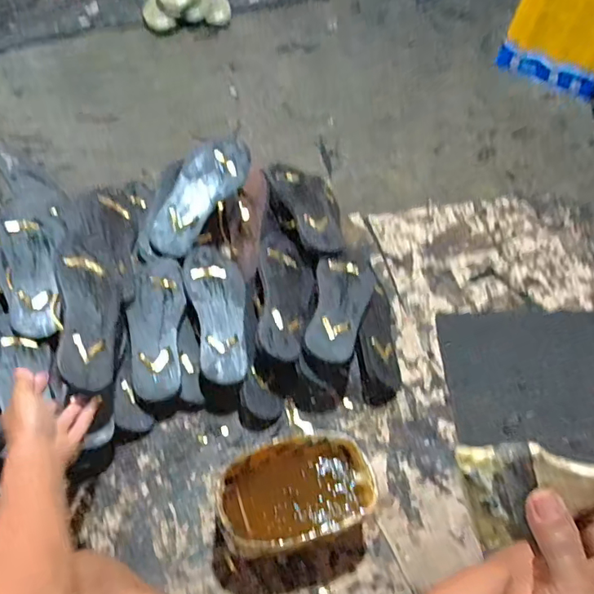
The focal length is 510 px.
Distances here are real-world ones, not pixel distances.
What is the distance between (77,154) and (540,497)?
1.03 meters

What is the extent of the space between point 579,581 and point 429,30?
55.36 inches

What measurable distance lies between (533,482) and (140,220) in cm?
73.4

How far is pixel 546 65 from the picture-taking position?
129.3 cm

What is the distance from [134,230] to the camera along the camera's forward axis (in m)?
0.83

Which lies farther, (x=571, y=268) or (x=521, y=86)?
(x=521, y=86)

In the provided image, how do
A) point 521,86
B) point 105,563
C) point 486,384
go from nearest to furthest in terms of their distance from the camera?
point 105,563 < point 486,384 < point 521,86

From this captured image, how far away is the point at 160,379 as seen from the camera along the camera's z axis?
0.70m

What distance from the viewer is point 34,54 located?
124.3cm

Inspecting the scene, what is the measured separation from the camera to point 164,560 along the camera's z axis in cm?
59.5

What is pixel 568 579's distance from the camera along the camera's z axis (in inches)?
11.49

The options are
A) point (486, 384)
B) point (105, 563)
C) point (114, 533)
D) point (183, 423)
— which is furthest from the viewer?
point (486, 384)

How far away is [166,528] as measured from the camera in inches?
24.49

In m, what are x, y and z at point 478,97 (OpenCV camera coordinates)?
(0.390, -0.415, 1.285)

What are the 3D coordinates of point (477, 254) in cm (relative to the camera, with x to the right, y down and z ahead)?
(31.4, -5.9, 97.0)

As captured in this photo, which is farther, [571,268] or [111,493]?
[571,268]

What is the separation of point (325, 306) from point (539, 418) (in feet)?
1.17

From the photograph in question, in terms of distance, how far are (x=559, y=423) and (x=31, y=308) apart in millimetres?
791

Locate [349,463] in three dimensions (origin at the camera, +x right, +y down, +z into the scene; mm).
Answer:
(68, 221, 638)

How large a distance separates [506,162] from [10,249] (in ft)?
3.12

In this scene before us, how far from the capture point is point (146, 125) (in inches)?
44.50

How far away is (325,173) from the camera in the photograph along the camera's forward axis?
1083 mm
